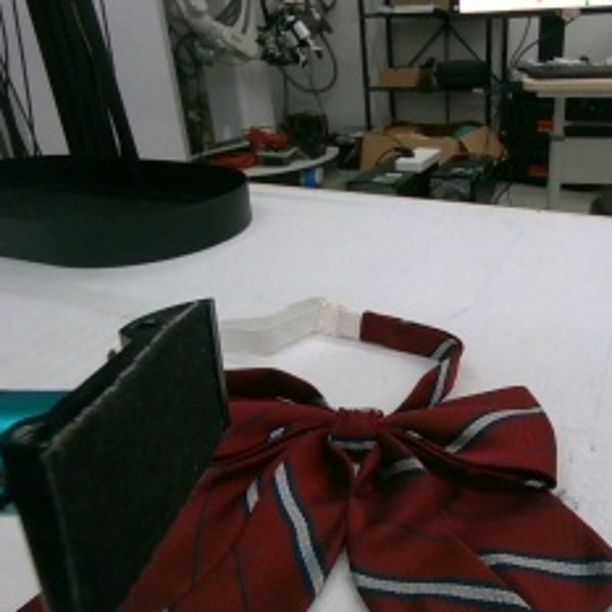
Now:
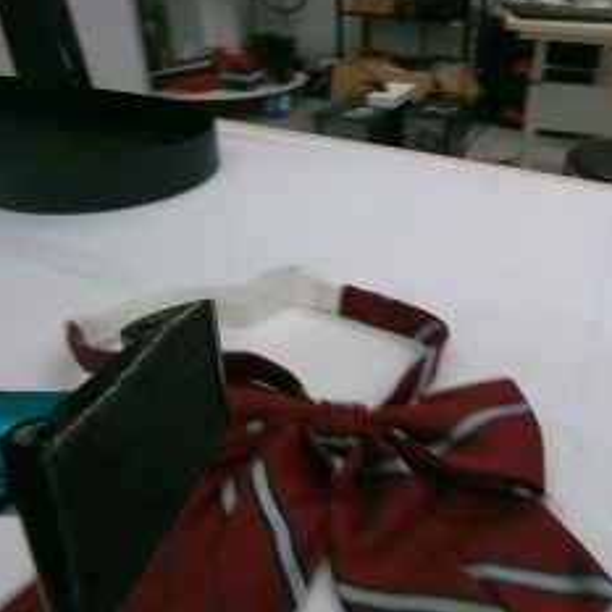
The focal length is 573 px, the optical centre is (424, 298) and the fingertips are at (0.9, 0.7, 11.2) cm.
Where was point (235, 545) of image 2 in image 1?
[257, 540]
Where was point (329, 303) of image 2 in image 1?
[350, 329]
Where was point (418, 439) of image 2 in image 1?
[433, 440]
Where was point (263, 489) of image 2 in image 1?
[285, 490]
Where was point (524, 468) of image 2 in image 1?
[535, 462]
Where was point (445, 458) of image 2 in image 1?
[458, 455]
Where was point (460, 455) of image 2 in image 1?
[473, 452]
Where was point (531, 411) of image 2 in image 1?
[544, 413]
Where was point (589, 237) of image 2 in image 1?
[604, 262]
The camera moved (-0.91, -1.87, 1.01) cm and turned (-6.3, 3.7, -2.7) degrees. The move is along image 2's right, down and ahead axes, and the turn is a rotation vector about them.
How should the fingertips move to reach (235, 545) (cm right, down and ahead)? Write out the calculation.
Match in image 1: (257, 540)
Lens distortion: small
Without the rotation = (257, 540) rotated by (6.3, -3.7, 2.7) degrees = (214, 464)
Parallax in y = 464 - 545 = -81 px
Pixels from centre = 464 - 298 = 166 px
Depth = (focal length * move down - pixels from centre * move ahead) / parallax = (573 * (-1.87) - 166 * 1.01) / (-81) = (-1071.51 - 167.66) / (-81) = -1239.17 / (-81) = 15.3 cm
Right of the camera = (x - centre x) * depth / focal length = (235 - 424) * 15.3 / 573 = -5.0 cm
Down from the camera = (y - centre y) * depth / focal length = (545 - 298) * 15.3 / 573 = 6.6 cm
From the fingertips = (right, down, depth) - fingertips = (-5.0, 6.6, 15.3) - (0.9, 0.7, 11.2) = (-5.9, 5.9, 4.1) cm
Would closing now pinch that exact spot? no
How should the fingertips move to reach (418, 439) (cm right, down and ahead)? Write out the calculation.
Match in image 1: (433, 440)
Lens distortion: small
Without the rotation = (433, 440) rotated by (6.3, -3.7, 2.7) degrees = (391, 374)
Parallax in y = 374 - 439 = -65 px
Pixels from centre = 374 - 298 = 76 px
Depth = (focal length * move down - pixels from centre * move ahead) / parallax = (573 * (-1.87) - 76 * 1.01) / (-65) = (-1071.51 - 76.76) / (-65) = -1148.27 / (-65) = 17.7 cm
Right of the camera = (x - centre x) * depth / focal length = (418 - 424) * 17.7 / 573 = -0.2 cm
Down from the camera = (y - centre y) * depth / focal length = (439 - 298) * 17.7 / 573 = 4.4 cm
From the fingertips = (right, down, depth) - fingertips = (-0.2, 4.4, 17.7) - (0.9, 0.7, 11.2) = (-1.1, 3.7, 6.5) cm
Would closing now pinch that exact spot? no
